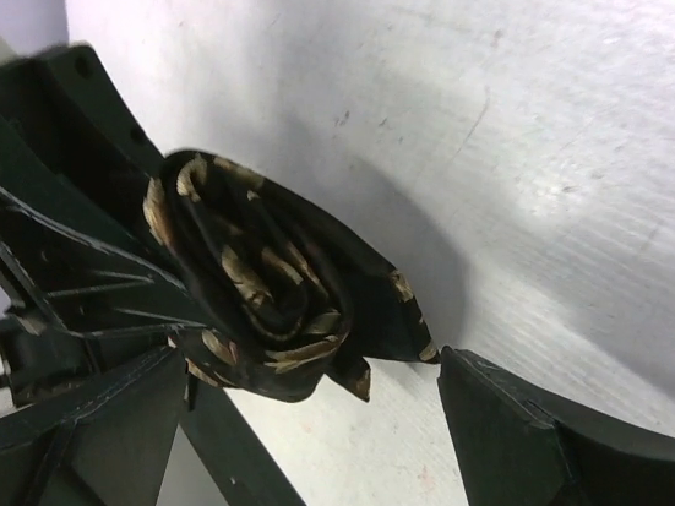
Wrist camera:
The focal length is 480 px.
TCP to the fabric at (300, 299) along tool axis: 0.016 meters
